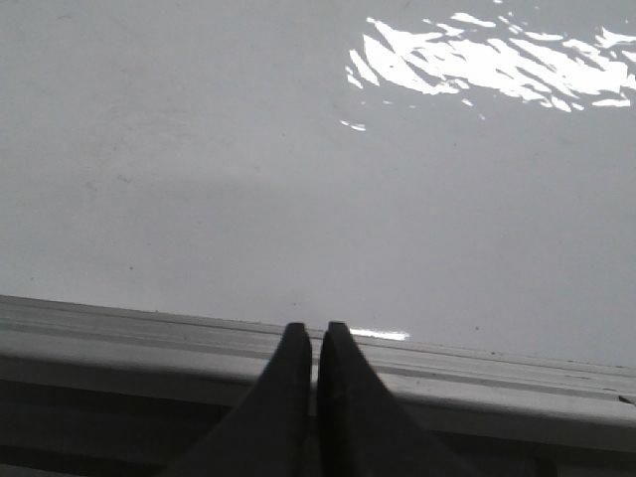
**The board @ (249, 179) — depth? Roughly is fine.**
approx. 17 cm

